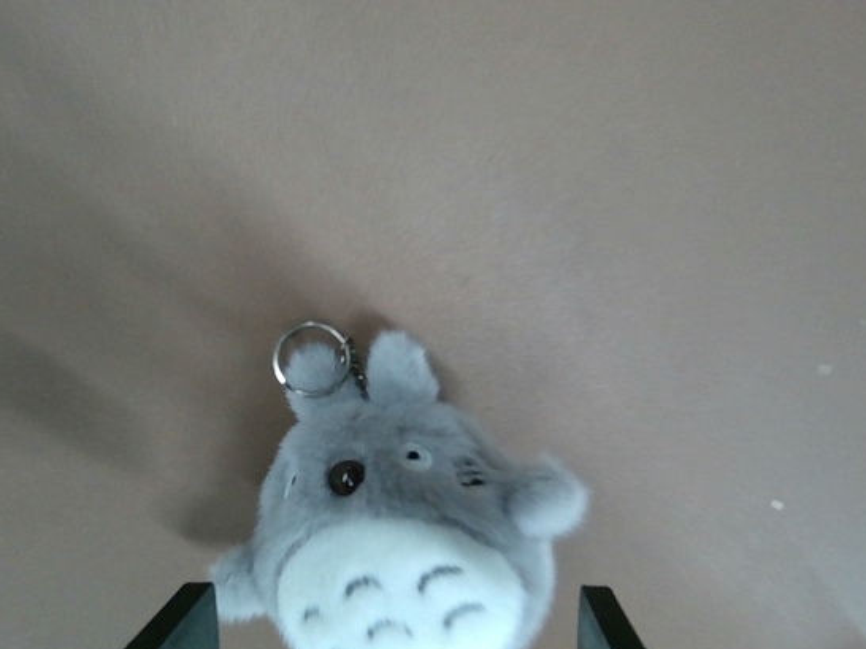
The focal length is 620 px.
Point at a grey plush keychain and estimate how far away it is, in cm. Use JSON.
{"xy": [395, 548], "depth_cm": 14.8}
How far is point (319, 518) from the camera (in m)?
0.155
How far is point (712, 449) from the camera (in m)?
0.247
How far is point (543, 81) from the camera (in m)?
0.177
